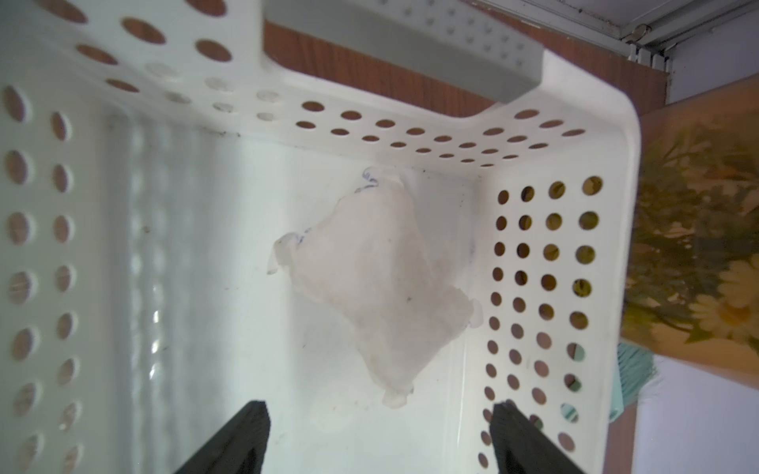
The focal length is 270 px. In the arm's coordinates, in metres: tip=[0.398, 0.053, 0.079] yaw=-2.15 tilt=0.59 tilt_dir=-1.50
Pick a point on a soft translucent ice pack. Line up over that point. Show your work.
Soft translucent ice pack: pixel (370, 287)
Where the gripper would land: (330, 342)
Error right in the image: about 0.005 m
Error up in the image: about 0.037 m
Image right, in the arm's axes = (cos(yaw), sin(yaw)) = (cos(-2.15), sin(-2.15)) = (-0.547, -0.837)
Image up, in the arm's axes = (-sin(yaw), cos(yaw)) = (0.837, -0.547)
Move = error right * image right + error up * image up = 0.005 * (-0.547, -0.837) + 0.037 * (0.837, -0.547) = (0.028, -0.024) m
New position = tip + move = (0.398, 0.053) + (0.028, -0.024) = (0.426, 0.029) m
Distance to move = sqrt(0.028^2 + (-0.024)^2) = 0.037 m
Lined up to begin with (within 0.02 m)? 0.037 >= 0.02, so no
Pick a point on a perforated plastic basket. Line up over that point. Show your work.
Perforated plastic basket: pixel (410, 135)
Where the gripper would land: (330, 342)
Error right in the image: about 0.028 m
Error up in the image: about 0.097 m
Image right, in the arm's axes = (cos(yaw), sin(yaw)) = (cos(-2.15), sin(-2.15)) = (-0.547, -0.837)
Image up, in the arm's axes = (-sin(yaw), cos(yaw)) = (0.837, -0.547)
Move = error right * image right + error up * image up = 0.028 * (-0.547, -0.837) + 0.097 * (0.837, -0.547) = (0.066, -0.076) m
New position = tip + move = (0.398, 0.053) + (0.066, -0.076) = (0.464, -0.023) m
Distance to move = sqrt(0.066^2 + (-0.076)^2) = 0.101 m
Lined up to begin with (within 0.02 m)? 0.101 >= 0.02, so no
